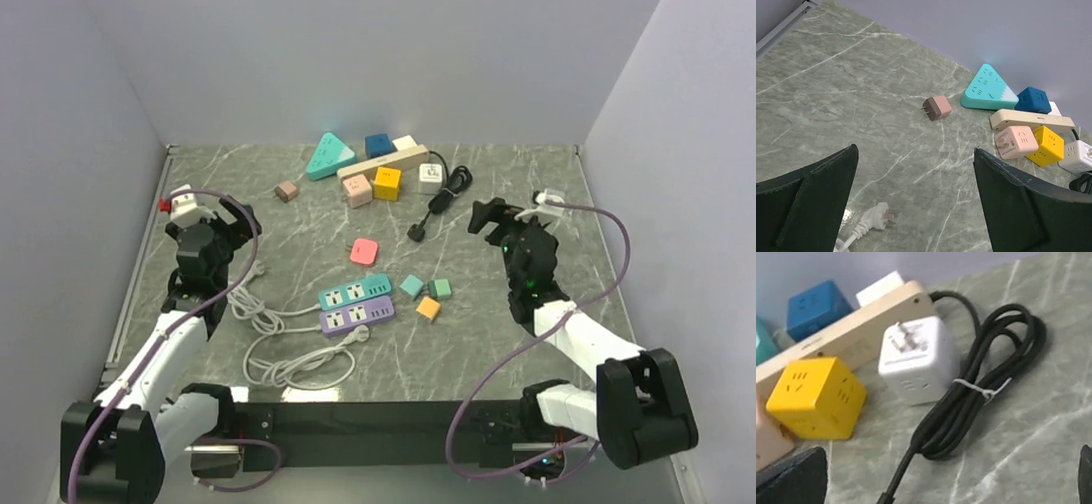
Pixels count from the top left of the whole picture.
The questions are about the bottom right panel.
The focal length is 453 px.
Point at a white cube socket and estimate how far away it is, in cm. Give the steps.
Position in the image: (914, 358)
Edges: (909, 321), (927, 402)
Size in the image = sqrt((927 - 909)**2 + (402 - 321)**2) = 83 px
Physical size ~ 7.6 cm
Distance = focal length * physical size / size in the image = 453 * 7.6 / 83 = 41.5 cm
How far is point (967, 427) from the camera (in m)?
0.37
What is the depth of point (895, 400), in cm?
44.6
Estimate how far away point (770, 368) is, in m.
0.47
